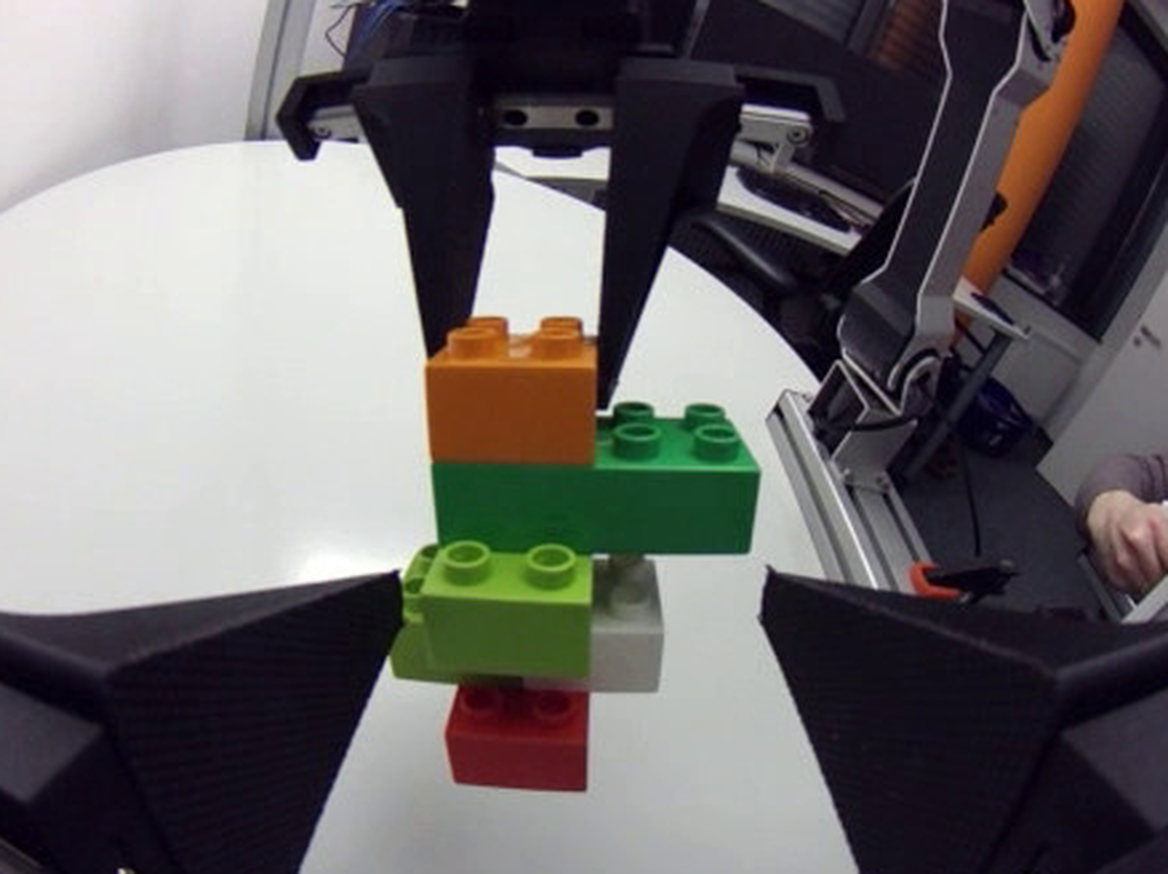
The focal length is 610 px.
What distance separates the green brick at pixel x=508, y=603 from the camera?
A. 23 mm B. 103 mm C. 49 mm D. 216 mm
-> B. 103 mm
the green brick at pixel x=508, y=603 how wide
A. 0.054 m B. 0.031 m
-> B. 0.031 m
